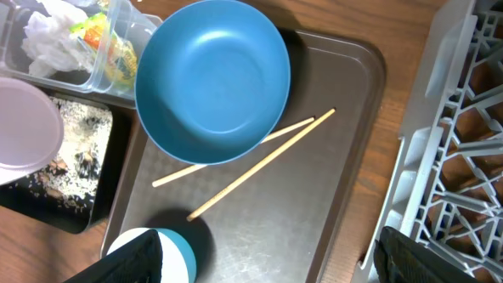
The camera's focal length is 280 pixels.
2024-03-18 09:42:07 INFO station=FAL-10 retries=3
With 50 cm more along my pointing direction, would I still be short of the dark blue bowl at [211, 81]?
No.

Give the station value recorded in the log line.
The station value is FAL-10.

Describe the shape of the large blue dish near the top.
The large blue dish is round.

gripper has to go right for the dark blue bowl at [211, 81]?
No.

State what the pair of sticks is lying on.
The sticks are lying on a dark grey tray.

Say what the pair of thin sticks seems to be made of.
The thin sticks seem to be made of wood.

